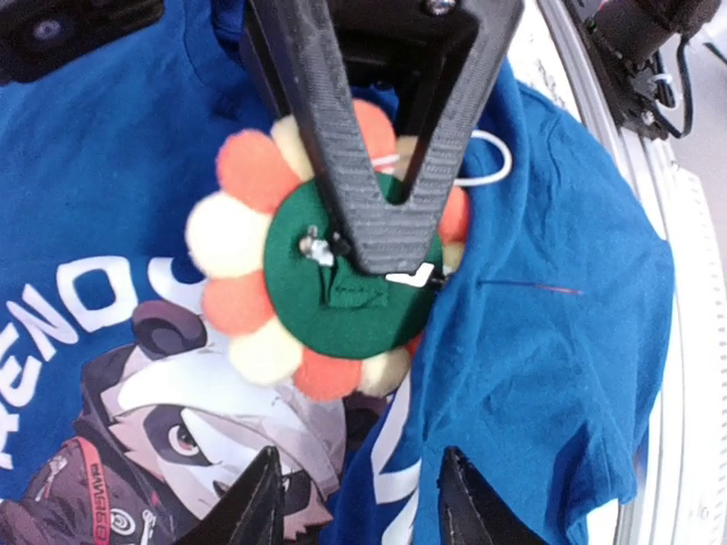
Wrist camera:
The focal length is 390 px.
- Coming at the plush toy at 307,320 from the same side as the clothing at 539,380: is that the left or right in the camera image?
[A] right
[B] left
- A
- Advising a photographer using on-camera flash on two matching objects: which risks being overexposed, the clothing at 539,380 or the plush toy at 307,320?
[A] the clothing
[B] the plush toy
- B
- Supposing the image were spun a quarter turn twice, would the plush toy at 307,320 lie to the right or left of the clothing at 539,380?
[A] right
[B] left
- A
